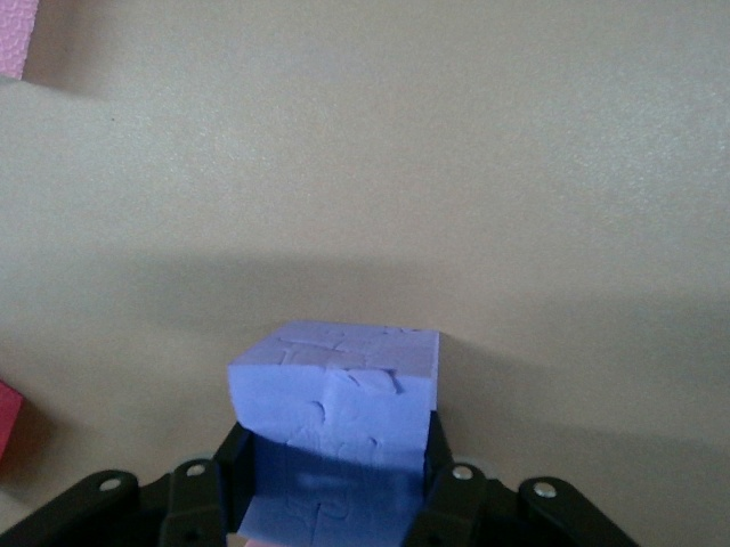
measured depth of the spot at (x=311, y=157) (mm): 179
measured depth of the spot at (x=484, y=483) (mm): 111
measured depth of the spot at (x=260, y=424) (mm): 135
measured depth of the spot at (x=452, y=359) (mm): 178
measured depth of the spot at (x=268, y=78) (mm): 179
measured depth of the spot at (x=338, y=327) (mm): 177
camera-to-spot at (x=713, y=172) distance (mm): 151
